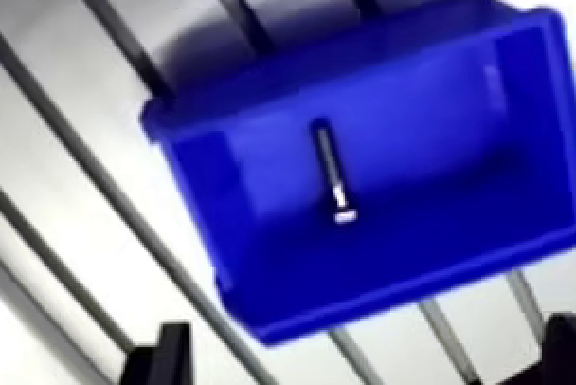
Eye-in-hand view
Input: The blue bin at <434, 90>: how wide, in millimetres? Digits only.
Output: 115
